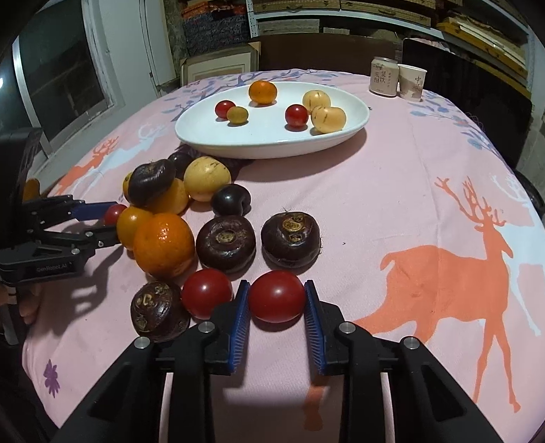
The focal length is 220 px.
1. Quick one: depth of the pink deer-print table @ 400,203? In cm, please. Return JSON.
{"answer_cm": 16.4}
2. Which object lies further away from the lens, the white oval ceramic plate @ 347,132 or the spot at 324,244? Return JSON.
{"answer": "white oval ceramic plate @ 347,132"}
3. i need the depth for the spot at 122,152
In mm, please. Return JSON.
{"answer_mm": 306}
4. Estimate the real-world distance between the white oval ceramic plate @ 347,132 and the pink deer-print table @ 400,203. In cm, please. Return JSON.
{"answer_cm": 8.3}
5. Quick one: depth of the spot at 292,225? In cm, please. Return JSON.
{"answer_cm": 13.9}
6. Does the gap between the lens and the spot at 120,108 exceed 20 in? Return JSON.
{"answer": true}
